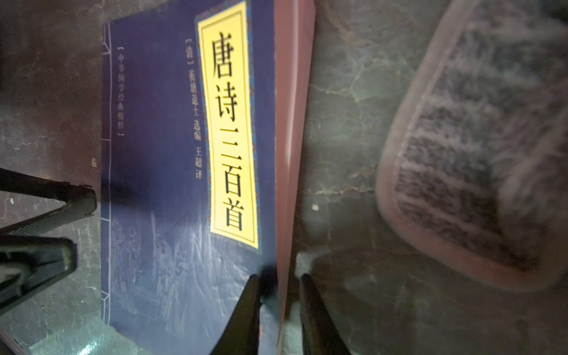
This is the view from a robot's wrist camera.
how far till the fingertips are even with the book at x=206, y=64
~38 millimeters.
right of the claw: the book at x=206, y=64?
No.
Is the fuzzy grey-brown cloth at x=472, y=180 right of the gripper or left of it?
Right.
